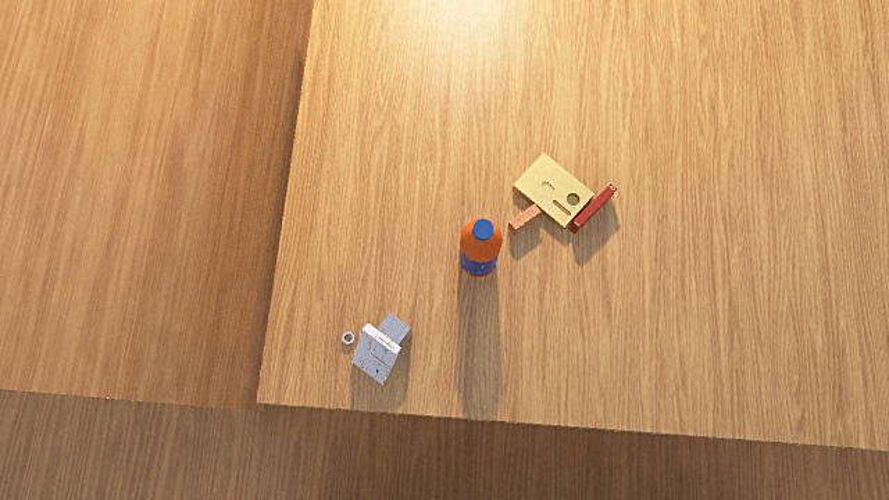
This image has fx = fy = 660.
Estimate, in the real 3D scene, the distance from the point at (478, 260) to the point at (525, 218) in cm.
14.8
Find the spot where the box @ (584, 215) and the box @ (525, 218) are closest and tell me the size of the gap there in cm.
5.3
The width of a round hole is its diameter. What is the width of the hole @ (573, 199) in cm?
2.3
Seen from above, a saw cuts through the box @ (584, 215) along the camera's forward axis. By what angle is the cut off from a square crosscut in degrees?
45
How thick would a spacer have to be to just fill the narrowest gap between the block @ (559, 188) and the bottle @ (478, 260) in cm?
10.1
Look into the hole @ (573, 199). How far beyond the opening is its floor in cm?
1.5
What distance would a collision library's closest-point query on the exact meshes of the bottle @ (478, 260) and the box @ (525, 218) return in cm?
4.2
